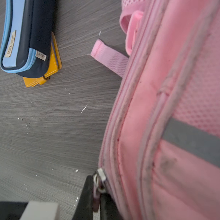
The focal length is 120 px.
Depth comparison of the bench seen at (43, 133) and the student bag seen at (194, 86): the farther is the bench.
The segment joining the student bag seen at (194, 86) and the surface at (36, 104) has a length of 29.8 cm.
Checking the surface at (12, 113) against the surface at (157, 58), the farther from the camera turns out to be the surface at (12, 113).
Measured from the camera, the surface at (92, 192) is 7.3 cm away.
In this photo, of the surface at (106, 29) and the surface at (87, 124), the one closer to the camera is the surface at (106, 29).
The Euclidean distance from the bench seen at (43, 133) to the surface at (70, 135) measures 8.4 cm.
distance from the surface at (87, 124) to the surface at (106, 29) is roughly 14.7 cm
